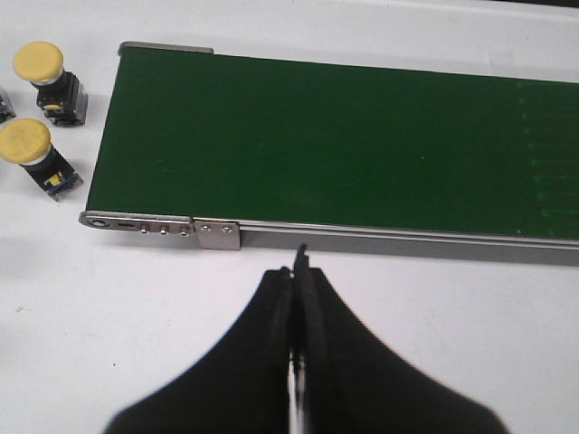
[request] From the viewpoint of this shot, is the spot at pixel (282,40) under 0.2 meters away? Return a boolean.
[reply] false
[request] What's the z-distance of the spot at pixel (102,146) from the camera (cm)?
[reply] about 34.3 centimeters
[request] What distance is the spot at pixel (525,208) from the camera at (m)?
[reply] about 0.347 meters
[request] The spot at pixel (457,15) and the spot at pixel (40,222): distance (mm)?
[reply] about 488 millimeters
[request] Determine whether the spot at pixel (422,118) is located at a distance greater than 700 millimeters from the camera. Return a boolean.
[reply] false
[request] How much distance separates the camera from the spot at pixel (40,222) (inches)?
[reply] about 15.2 inches
